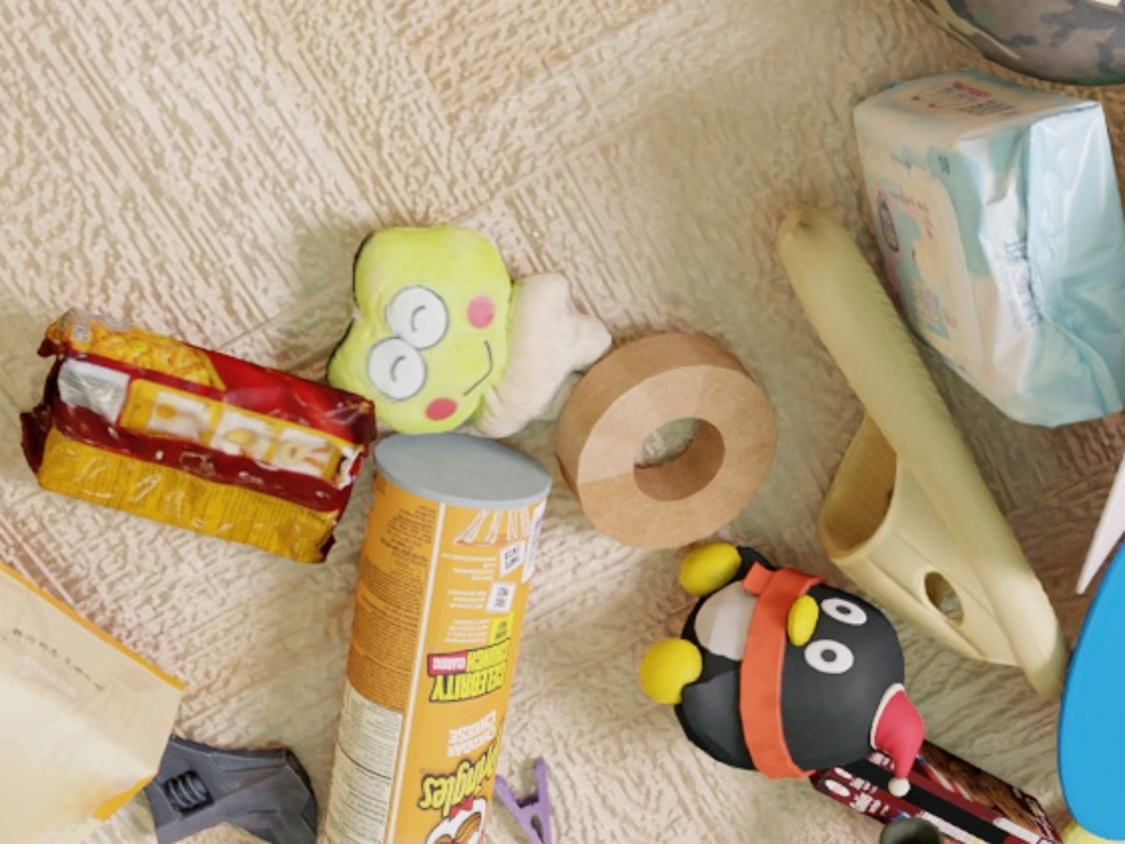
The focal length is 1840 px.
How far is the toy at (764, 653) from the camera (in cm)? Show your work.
Edge pixels: (646, 650), (918, 757)
Physical size parallel to the image plane ≈ 13.3 cm
Size in pixels = √((918 − 646)² + (757 − 650)²) = 292 px
Depth = focal length × physical size ÷ size in pixels = 1840 × 13.3 ÷ 292 = 83.8 cm
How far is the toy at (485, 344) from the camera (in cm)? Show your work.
Edge pixels: (336, 345), (611, 345)
Physical size parallel to the image plane ≈ 11.4 cm
Size in pixels = 611 − 336 = 275 px
Depth = focal length × physical size ÷ size in pixels = 1840 × 11.4 ÷ 275 = 76.3 cm
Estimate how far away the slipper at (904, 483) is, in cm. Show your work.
Edge pixels: (792, 212), (1045, 696)
Physical size parallel to the image plane ≈ 24.0 cm
Size in pixels = √((1045 − 792)² + (696 − 212)²) = 546 px
Depth = focal length × physical size ÷ size in pixels = 1840 × 24.0 ÷ 546 = 80.9 cm
